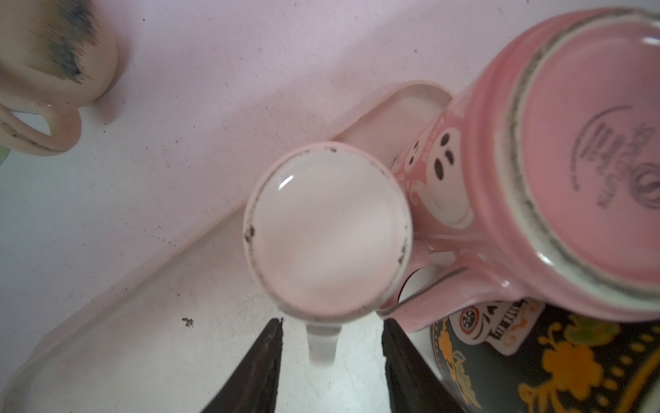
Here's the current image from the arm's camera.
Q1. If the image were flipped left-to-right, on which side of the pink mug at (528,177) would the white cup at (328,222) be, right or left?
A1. Right

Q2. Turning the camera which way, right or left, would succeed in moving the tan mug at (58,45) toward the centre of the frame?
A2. Left

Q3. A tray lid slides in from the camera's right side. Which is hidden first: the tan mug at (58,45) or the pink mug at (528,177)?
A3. The pink mug

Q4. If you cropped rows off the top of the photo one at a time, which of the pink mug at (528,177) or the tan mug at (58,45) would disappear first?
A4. The tan mug

